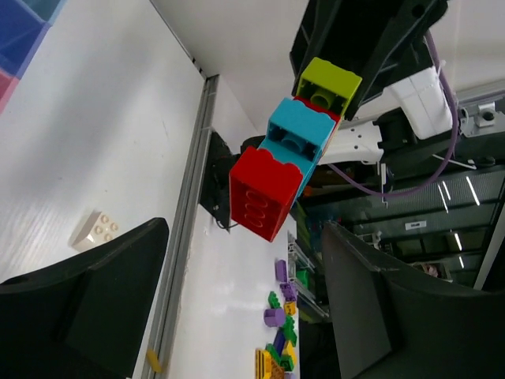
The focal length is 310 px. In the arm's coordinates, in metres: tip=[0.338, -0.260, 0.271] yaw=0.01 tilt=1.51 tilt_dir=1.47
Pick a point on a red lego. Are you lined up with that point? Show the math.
Red lego: at (263, 183)
Going straight down, the gripper lands: left of the image
Offset right in the image ≈ -0.008 m (measured parallel to the ground, though from here the point appears right of the landing spot)
Offset up in the image ≈ 0.016 m
Image right, in the arm's axes = (cos(yaw), sin(yaw)) = (cos(0.01), sin(0.01)) = (1.000, 0.010)
Image up, in the arm's axes = (-sin(yaw), cos(yaw)) = (-0.010, 1.000)
Move = offset right · image right + offset up · image up = -0.008 · (1.000, 0.010) + 0.016 · (-0.010, 1.000) = (-0.008, 0.016) m
Target = tip + move = (0.338, -0.260) + (-0.008, 0.016) = (0.330, -0.244) m
Distance to move = √((-0.008)² + 0.016²) = 0.018 m
Lined up (within 0.02 m)? 0.018 < 0.02, so yes
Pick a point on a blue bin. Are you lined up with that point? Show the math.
Blue bin: at (24, 29)
Going straight down, the gripper lands: left of the image
Offset right in the image ≈ -0.073 m (measured parallel to the ground, though from here the point appears right of the landing spot)
Offset up in the image ≈ 0.216 m
Image right, in the arm's axes = (cos(yaw), sin(yaw)) = (cos(0.01), sin(0.01)) = (1.000, 0.010)
Image up, in the arm's axes = (-sin(yaw), cos(yaw)) = (-0.010, 1.000)
Move = offset right · image right + offset up · image up = -0.073 · (1.000, 0.010) + 0.216 · (-0.010, 1.000) = (-0.075, 0.215) m
Target = tip + move = (0.338, -0.260) + (-0.075, 0.215) = (0.263, -0.045) m
Distance to move = √((-0.075)² + 0.215²) = 0.228 m
Lined up (within 0.02 m)? 0.228 ≥ 0.02, so no
